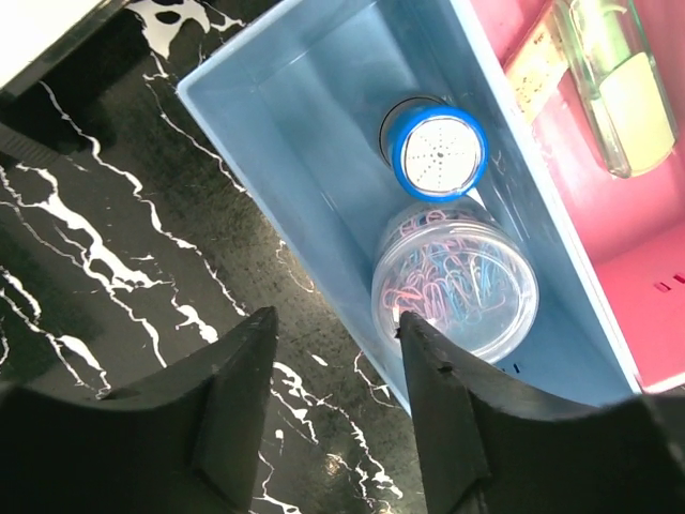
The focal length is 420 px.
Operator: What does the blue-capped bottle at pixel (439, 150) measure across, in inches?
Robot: Roughly 1.1 inches
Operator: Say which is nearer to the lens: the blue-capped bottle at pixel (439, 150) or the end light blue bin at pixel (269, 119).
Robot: The blue-capped bottle
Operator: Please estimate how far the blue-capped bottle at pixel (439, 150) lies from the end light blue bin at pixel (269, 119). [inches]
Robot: Roughly 3.2 inches
